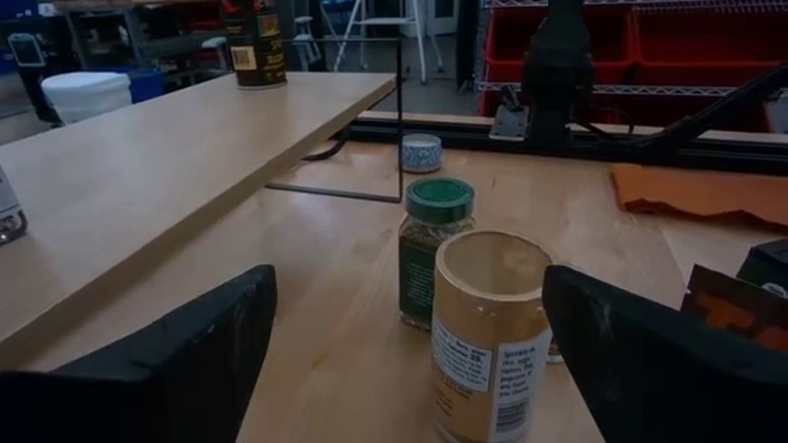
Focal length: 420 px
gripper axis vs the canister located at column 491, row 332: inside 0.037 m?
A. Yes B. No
B. No
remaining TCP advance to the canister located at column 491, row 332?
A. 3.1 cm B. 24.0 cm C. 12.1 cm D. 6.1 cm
D. 6.1 cm
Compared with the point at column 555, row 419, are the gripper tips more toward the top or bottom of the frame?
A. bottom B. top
B. top
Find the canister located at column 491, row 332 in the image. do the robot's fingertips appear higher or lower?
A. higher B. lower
A. higher
